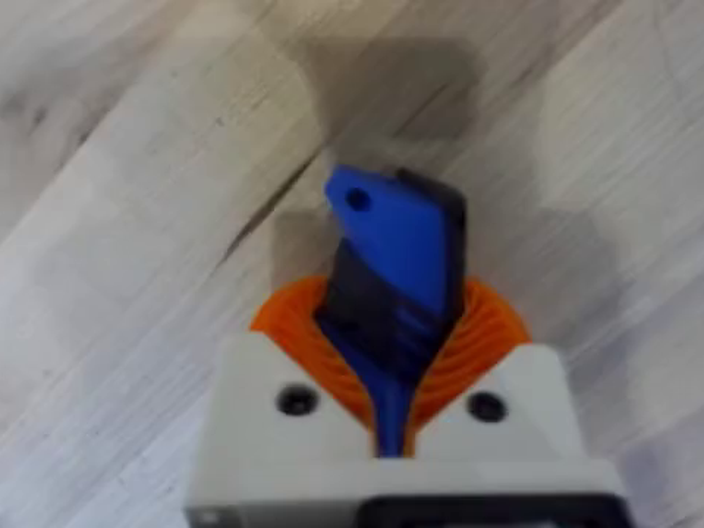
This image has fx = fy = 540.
Which one is more in the foreground, the spot at <421, 47> or the spot at <156, 383>?
The spot at <421, 47>.
Find the depth of the spot at <59, 464>.
Approx. 23.3cm.
Can you tell how far the spot at <49, 122> is from the camera?
Approx. 18.0cm.
Tell me the distance between the spot at <156, 383> and the spot at <2, 162>.
Approx. 9.7cm.
What distance separates the spot at <112, 201> from the camera?
Approx. 18.9cm.
Give the depth of the spot at <286, 203> relative to the camera.
Approx. 18.7cm.
Could you estimate how far the spot at <2, 162> is from the camera?
Approx. 18.6cm.
